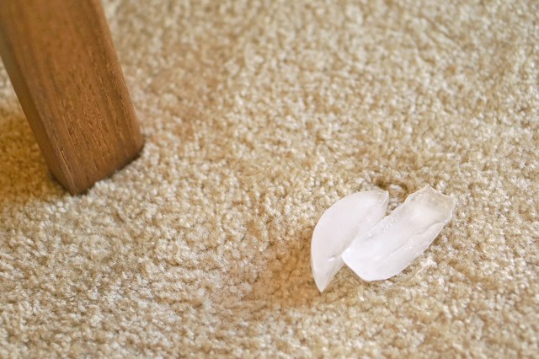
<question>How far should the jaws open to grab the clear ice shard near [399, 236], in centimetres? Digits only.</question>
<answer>2.3</answer>
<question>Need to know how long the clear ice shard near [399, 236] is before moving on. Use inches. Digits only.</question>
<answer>2.2</answer>
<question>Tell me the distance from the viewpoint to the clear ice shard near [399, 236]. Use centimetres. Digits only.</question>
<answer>46.5</answer>
